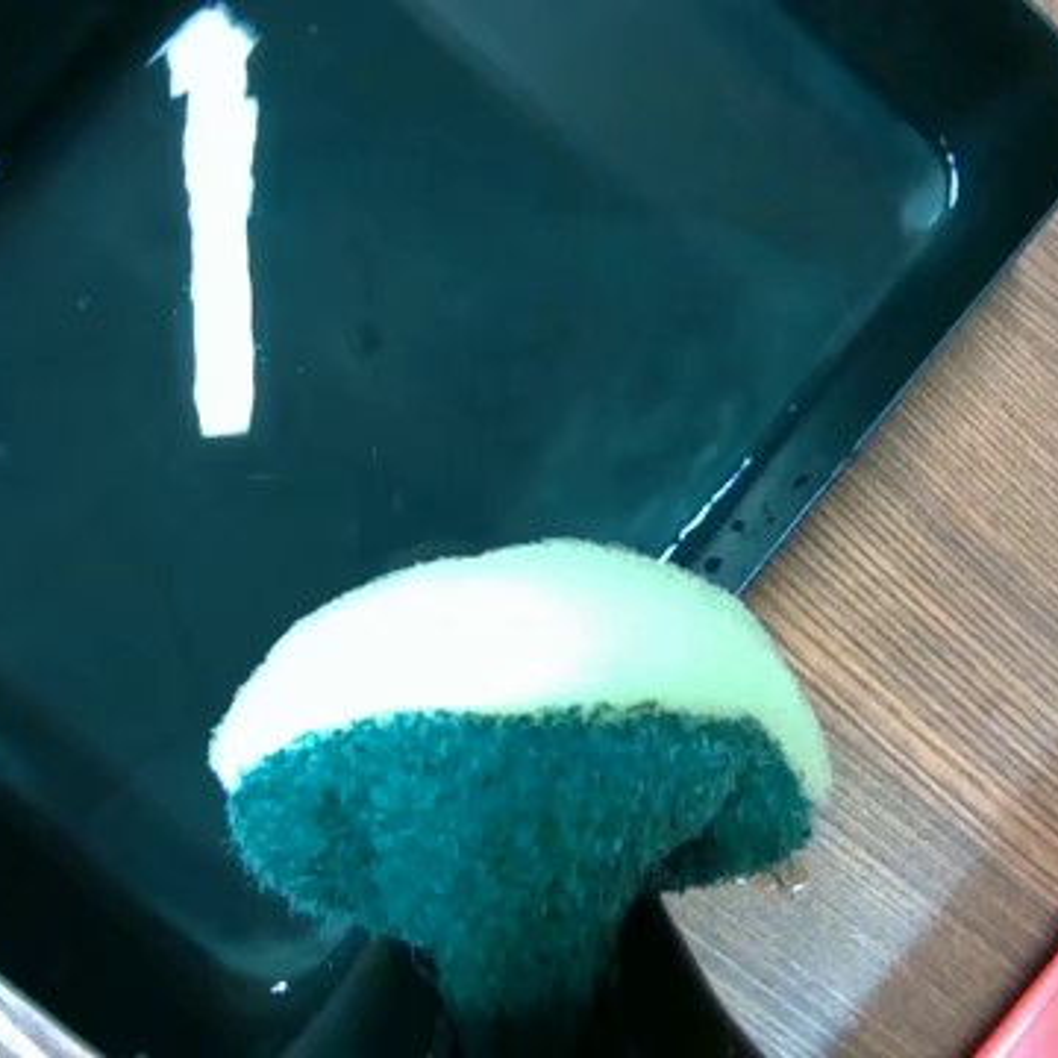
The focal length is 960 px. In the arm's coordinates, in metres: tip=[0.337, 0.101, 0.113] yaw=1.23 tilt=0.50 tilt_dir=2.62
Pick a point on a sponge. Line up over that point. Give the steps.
Sponge: at (518, 745)
Going straight down, the gripper lands at: (473, 698)
Offset right in the image ≈ -0.004 m
Offset up in the image ≈ 0.019 m, ignoring height (the point only appears below the landing spot because of the viewpoint)
Image right, in the arm's axes = (cos(yaw), sin(yaw)) = (cos(1.23), sin(1.23)) = (0.334, 0.942)
Image up, in the arm's axes = (-sin(yaw), cos(yaw)) = (-0.942, 0.334)
Move = offset right × image right + offset up × image up = -0.004 × (0.334, 0.942) + 0.019 × (-0.942, 0.334) = (-0.019, 0.003) m
Target = tip + move = (0.337, 0.101) + (-0.019, 0.003) = (0.318, 0.104) m
Length of the move = √((-0.019)² + 0.003²) = 0.019 m
Lined up already (within 0.02 m)? 0.019 < 0.02, so yes
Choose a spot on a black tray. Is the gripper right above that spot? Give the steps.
Black tray: at (636, 221)
Going straight down, the gripper lands at: (473, 698)
Offset right in the image ≈ 0.036 m
Offset up in the image ≈ 0.110 m
Image right, in the arm's axes = (cos(yaw), sin(yaw)) = (cos(1.23), sin(1.23)) = (0.334, 0.942)
Image up, in the arm's axes = (-sin(yaw), cos(yaw)) = (-0.942, 0.334)
Move = offset right × image right + offset up × image up = 0.036 × (0.334, 0.942) + 0.110 × (-0.942, 0.334) = (-0.092, 0.071) m
Target = tip + move = (0.337, 0.101) + (-0.092, 0.071) = (0.245, 0.172) m
Length of the move = √((-0.092)² + 0.071²) = 0.116 m
Lined up (within 0.02 m)? 0.116 ≥ 0.02, so no
